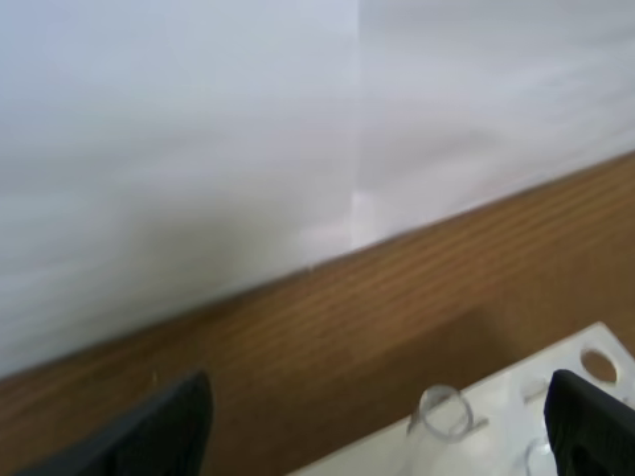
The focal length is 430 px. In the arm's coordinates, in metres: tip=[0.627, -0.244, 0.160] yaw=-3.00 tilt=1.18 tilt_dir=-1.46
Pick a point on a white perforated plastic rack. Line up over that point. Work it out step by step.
White perforated plastic rack: at (500, 448)
Spot straight below the gripper: (372, 468)
Gap right in the picture ≈ 0.046 m
Gap up in the picture ≈ 0.010 m
Picture right, in the arm's axes = (cos(yaw), sin(yaw)) = (cos(-3.00), sin(-3.00)) = (-0.990, -0.141)
Picture up, in the arm's axes = (-sin(yaw), cos(yaw)) = (0.141, -0.990)
Move = gap right × picture right + gap up × picture up = 0.046 × (-0.990, -0.141) + 0.010 × (0.141, -0.990) = (-0.044, -0.016) m
Goal = tip + move = (0.627, -0.244) + (-0.044, -0.016) = (0.583, -0.260) m
Length of the move = √((-0.044)² + (-0.016)²) = 0.047 m
Lined up to begin with (within 0.02 m)? 0.047 ≥ 0.02, so no
